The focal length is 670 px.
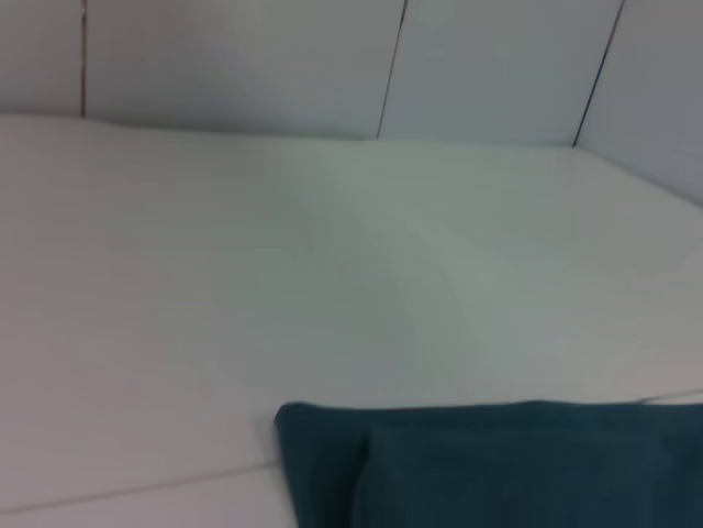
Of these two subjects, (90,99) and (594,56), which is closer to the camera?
(90,99)

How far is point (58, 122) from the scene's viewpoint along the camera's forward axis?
767 mm

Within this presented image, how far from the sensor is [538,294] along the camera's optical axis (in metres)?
0.589

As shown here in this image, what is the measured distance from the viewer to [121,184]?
2.109ft

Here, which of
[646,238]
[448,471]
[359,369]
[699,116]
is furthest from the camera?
[699,116]

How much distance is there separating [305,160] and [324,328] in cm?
37.8

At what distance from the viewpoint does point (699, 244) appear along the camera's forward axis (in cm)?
78.9

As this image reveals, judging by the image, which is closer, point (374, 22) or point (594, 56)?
point (374, 22)

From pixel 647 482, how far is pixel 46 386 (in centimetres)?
34.3

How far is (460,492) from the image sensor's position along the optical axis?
354 mm

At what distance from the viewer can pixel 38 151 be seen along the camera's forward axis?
2.223 ft

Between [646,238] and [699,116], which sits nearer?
[646,238]

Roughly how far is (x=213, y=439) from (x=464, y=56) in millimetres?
745

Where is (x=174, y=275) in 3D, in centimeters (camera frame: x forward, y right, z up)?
(50.4, -12.8, -0.5)

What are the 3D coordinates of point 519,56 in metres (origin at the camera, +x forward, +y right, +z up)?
(0.980, 0.254, 0.308)

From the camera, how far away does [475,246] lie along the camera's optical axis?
66.1 cm

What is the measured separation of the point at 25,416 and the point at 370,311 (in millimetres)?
246

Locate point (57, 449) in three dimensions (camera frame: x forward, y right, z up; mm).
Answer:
(334, -142, -90)

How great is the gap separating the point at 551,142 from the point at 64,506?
954 mm

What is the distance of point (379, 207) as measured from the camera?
711 millimetres

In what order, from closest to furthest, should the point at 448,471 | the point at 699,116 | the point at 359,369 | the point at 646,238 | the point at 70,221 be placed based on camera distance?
the point at 448,471 < the point at 359,369 < the point at 70,221 < the point at 646,238 < the point at 699,116

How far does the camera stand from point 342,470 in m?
0.353

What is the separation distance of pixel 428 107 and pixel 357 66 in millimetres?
130
